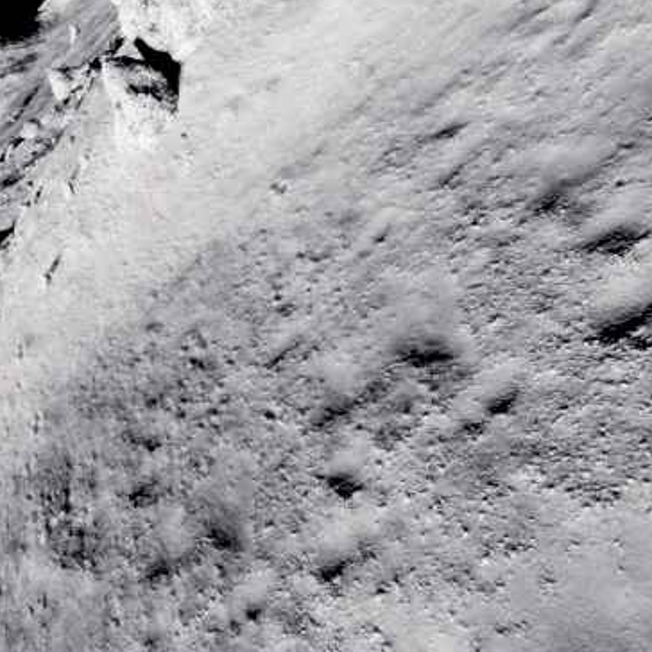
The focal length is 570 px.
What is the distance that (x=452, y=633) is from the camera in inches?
211

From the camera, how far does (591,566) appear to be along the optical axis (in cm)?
477

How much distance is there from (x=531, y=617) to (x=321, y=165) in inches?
376

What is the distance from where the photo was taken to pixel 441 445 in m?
6.57

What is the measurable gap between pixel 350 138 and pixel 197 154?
23.5 feet

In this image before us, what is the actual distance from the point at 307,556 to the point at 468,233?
15.5ft

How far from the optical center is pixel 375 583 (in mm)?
6320

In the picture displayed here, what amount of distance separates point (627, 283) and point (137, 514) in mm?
9224

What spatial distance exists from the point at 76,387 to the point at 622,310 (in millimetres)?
14703

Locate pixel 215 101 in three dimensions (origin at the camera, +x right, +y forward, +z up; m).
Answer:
(-3.47, 17.32, 6.99)

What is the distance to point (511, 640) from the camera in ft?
16.2

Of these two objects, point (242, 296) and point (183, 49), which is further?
point (183, 49)

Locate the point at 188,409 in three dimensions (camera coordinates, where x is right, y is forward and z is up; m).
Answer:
(-2.82, 11.48, -1.67)

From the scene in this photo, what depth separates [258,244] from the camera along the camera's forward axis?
12.8 meters

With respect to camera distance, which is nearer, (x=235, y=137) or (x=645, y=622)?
(x=645, y=622)

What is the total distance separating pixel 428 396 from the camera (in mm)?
7056

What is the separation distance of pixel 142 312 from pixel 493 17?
435 inches

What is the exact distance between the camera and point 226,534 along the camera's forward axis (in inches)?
341

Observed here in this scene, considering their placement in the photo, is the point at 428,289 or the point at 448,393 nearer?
the point at 448,393

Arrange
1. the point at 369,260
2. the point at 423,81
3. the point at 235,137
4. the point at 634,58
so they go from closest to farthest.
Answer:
the point at 634,58 < the point at 369,260 < the point at 423,81 < the point at 235,137

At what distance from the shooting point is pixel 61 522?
12.8 m

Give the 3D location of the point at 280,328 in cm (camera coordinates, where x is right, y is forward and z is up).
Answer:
(-88, 1056, -3)

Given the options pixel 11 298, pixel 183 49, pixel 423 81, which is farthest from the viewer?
pixel 11 298
